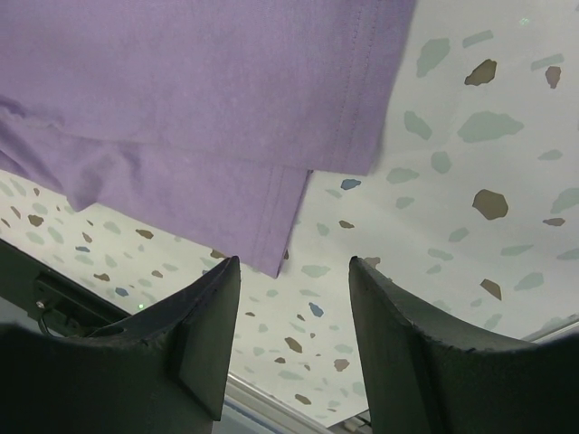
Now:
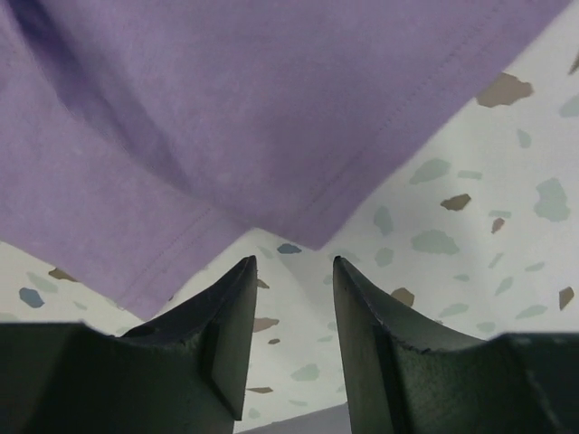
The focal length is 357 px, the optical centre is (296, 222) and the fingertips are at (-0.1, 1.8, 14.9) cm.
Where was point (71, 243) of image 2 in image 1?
[211, 228]
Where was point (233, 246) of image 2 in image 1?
[306, 194]
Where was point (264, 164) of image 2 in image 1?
[286, 115]
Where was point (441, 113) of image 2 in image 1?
out of view
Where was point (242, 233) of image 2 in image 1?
[306, 179]
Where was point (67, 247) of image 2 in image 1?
[210, 231]
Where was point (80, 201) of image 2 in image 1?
[202, 194]
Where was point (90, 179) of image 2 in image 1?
[200, 175]
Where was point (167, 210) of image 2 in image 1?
[249, 180]
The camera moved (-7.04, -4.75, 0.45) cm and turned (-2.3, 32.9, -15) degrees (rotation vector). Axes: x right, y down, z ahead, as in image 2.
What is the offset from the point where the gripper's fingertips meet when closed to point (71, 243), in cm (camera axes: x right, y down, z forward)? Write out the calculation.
Match in image 1: (211, 228)
Lens distortion: small
With the camera's turn undone = (211, 228) rotated by (2.3, -32.9, 15) degrees = (-70, 147)
Disparity in x = -70 - 71 = -141 px
Pixels from centre = -70 - 296 = -366 px
Depth = (focal length · move right - pixels from centre · move ahead) / disparity = (357 · (-7.04) - (-366) · 0.45) / (-141) = (-2513.28 - (-164.7)) / (-141) = -2348.58 / (-141) = 16.7 cm
Right of the camera = (x - centre x) · depth / focal length = (71 - 296) · 16.7 / 357 = -10.5 cm
Down from the camera = (y - centre y) · depth / focal length = (243 - 222) · 16.7 / 357 = 1.0 cm
Offset = (right, down, depth) - fingertips = (-10.5, 1.0, 16.7) - (-0.1, 1.8, 14.9) = (-10.4, -0.8, 1.8) cm
Between the fingers? no
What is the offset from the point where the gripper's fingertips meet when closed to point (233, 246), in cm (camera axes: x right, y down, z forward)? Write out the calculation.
Match in image 1: (306, 194)
Lens distortion: small
With the camera's turn undone = (306, 194) rotated by (2.3, -32.9, 15) degrees = (92, 147)
Disparity in x = 92 - 233 = -141 px
Pixels from centre = 92 - 296 = -204 px
Depth = (focal length · move right - pixels from centre · move ahead) / disparity = (357 · (-7.04) - (-204) · 0.45) / (-141) = (-2513.28 - (-91.8)) / (-141) = -2421.48 / (-141) = 17.2 cm
Right of the camera = (x - centre x) · depth / focal length = (233 - 296) · 17.2 / 357 = -3.0 cm
Down from the camera = (y - centre y) · depth / focal length = (246 - 222) · 17.2 / 357 = 1.2 cm
Offset = (right, down, depth) - fingertips = (-3.0, 1.2, 17.2) - (-0.1, 1.8, 14.9) = (-2.9, -0.6, 2.3) cm
Between the fingers? no
